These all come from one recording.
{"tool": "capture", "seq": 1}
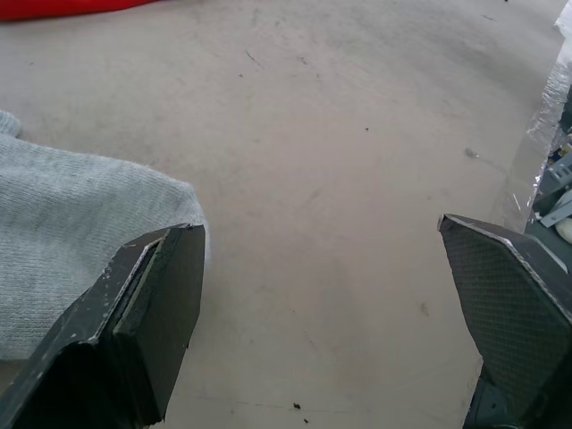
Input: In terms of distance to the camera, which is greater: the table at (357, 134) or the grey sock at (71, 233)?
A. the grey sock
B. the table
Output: B
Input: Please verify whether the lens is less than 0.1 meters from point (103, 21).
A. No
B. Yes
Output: A
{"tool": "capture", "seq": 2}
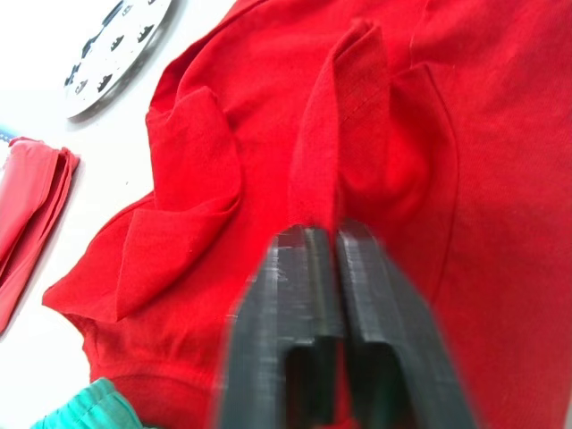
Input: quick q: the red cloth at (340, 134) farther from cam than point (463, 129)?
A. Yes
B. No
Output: B
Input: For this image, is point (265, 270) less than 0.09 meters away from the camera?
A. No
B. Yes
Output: B
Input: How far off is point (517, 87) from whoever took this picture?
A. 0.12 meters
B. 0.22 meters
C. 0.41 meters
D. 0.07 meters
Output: A
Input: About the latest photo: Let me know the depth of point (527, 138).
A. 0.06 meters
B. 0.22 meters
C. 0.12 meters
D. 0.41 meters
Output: C
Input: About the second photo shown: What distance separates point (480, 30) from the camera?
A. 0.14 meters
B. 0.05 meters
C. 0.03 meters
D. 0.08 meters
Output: A
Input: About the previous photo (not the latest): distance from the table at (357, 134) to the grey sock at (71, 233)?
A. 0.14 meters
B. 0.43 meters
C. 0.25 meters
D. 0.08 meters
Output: A
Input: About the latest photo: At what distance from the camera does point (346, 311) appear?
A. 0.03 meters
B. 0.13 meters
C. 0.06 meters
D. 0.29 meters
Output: C
